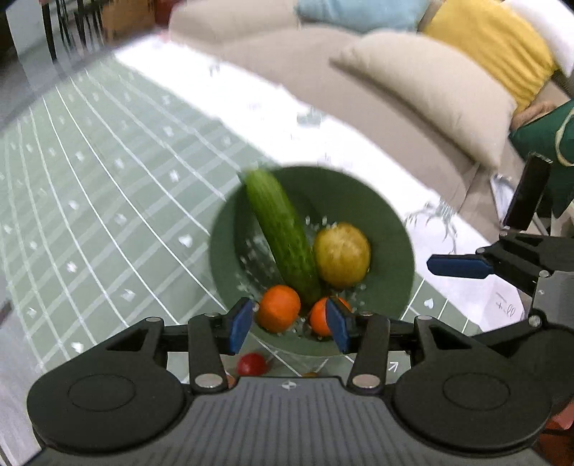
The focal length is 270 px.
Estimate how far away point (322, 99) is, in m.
0.471
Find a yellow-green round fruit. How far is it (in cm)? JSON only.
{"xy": [342, 255], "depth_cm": 26.1}
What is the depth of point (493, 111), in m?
0.423
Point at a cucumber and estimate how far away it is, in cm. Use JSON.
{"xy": [279, 233], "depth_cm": 25.0}
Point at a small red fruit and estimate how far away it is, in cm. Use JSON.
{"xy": [252, 364], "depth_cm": 23.6}
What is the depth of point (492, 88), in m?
0.463
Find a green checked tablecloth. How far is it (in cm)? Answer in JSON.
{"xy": [107, 200], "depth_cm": 31.8}
